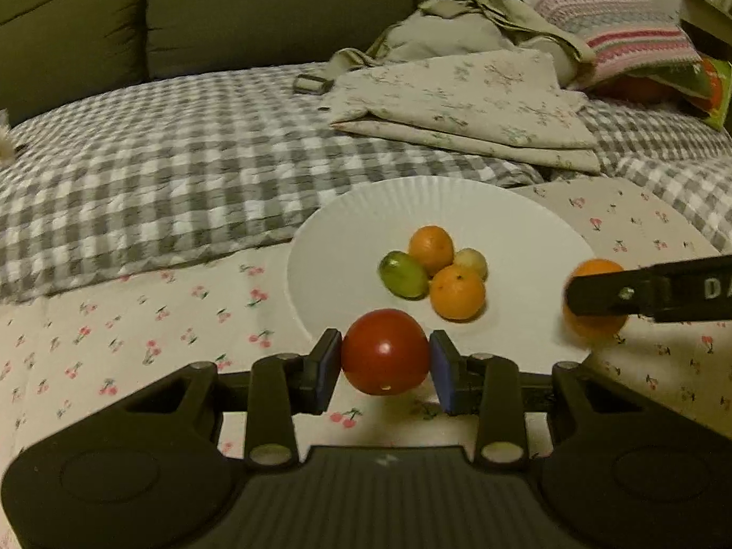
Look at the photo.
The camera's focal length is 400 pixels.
Teleop here, how wide is the green fruit at pixel (403, 275) so I can set the jaws?
Answer: Approx. 2.7 centimeters
Could you tell me how far apart the striped pillow at pixel (614, 17) and the pale yellow-green fruit at pixel (472, 262) really are?
Answer: Approx. 54.0 centimeters
Need to know the nearer one: the white ribbed plate or the red tomato.
Answer: The red tomato
